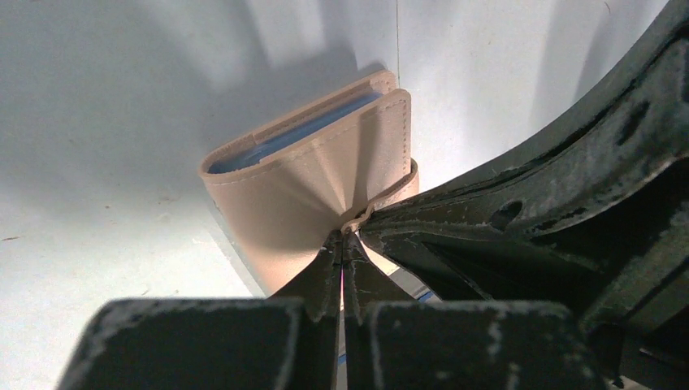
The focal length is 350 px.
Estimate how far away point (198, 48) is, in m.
0.093
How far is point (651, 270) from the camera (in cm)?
6.2
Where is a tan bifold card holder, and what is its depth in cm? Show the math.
Position in the image: (322, 166)
Edges: (229, 228), (410, 138)
Size in pixels = sqrt((410 - 229)**2 + (228 - 138)**2) = 202 px
Physical size ~ 7.9 cm
Distance = focal length * physical size / size in pixels = 350 * 7.9 / 202 = 13.7 cm
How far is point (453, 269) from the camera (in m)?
0.119
